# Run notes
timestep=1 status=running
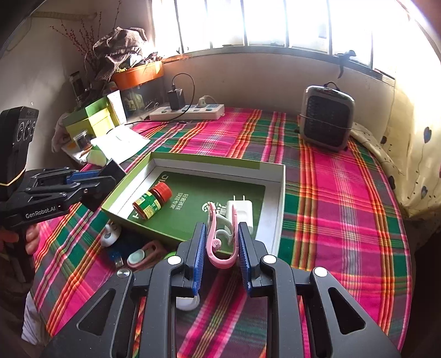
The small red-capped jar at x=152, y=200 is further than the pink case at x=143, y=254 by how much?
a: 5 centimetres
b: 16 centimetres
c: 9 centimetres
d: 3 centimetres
a

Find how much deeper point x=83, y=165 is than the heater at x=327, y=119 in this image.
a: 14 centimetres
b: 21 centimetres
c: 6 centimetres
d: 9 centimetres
a

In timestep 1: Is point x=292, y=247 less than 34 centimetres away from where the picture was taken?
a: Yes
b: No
a

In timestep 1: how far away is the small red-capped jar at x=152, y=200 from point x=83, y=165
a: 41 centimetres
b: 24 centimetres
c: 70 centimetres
a

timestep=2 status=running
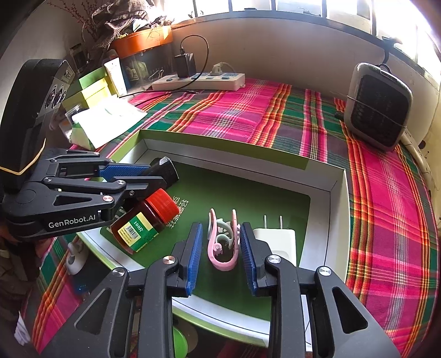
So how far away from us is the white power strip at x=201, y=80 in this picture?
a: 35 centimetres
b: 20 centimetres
a

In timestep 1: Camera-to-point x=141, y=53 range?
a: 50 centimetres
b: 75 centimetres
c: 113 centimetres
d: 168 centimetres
a

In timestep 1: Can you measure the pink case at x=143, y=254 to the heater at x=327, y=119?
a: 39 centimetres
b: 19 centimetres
a

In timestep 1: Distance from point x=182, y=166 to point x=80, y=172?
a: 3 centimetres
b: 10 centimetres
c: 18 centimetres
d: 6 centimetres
c

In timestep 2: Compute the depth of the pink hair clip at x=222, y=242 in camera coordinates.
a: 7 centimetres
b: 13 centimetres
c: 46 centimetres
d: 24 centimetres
b

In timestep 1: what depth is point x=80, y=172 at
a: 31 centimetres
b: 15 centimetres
b

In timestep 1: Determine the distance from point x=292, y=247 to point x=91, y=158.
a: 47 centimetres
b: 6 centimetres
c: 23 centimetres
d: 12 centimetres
a

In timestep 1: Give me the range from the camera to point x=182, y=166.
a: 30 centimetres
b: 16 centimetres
a

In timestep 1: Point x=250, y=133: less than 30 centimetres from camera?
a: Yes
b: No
b

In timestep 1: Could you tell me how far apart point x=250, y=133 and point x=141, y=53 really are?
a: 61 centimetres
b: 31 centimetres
a

